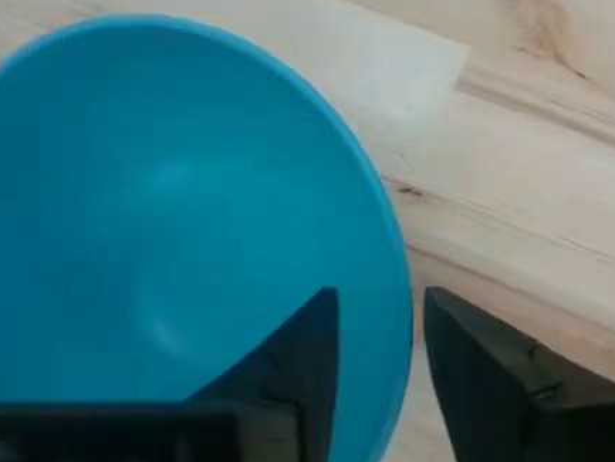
What's the range from the camera to the spot at pixel column 325, row 412? Roughly is fine. Spell it out. eight centimetres
Checking: how far is the spot at pixel column 584, row 222 from my camera right now? Roughly is fine. Spell it out. twenty centimetres
Pick the farther one: the spot at pixel column 91, row 36 or the spot at pixel column 179, row 192. the spot at pixel column 179, row 192
Is it more than 10 centimetres from the camera to the spot at pixel column 175, row 260? Reply YES or NO. YES
